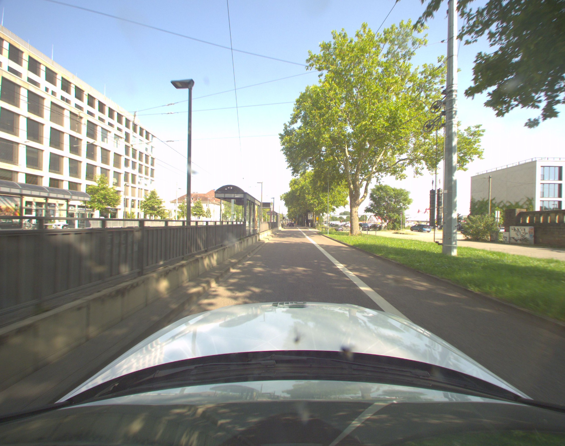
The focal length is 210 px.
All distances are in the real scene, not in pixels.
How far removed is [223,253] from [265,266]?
5.25 feet

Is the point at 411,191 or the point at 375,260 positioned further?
the point at 411,191

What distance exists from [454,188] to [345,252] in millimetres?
5225

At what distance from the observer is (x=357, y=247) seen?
1155 cm

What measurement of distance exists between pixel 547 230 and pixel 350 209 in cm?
1323

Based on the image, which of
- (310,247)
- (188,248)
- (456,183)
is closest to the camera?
(188,248)

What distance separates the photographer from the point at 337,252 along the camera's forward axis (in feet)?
33.6

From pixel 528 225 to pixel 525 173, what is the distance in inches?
1779

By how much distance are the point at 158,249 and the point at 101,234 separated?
14.8 metres

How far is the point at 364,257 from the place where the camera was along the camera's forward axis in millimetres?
8722

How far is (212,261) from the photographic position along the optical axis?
6.44 m

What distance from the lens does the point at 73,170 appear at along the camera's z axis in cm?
3484

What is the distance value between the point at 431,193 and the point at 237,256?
9.05 m

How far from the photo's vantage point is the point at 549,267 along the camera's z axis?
597cm

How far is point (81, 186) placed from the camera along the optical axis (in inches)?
1418

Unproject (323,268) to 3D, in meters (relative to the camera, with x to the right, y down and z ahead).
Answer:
(1.20, 1.49, 6.76)

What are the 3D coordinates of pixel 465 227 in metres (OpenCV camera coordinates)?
(14.63, 0.45, 17.31)

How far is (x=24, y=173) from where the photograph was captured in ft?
92.7

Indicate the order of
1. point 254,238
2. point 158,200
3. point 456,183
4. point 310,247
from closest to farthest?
1. point 456,183
2. point 310,247
3. point 254,238
4. point 158,200

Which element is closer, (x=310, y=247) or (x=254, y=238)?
(x=310, y=247)

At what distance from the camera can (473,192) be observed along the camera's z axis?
5471 cm

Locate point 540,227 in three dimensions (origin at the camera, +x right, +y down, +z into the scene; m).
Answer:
(15.94, 0.39, 13.26)
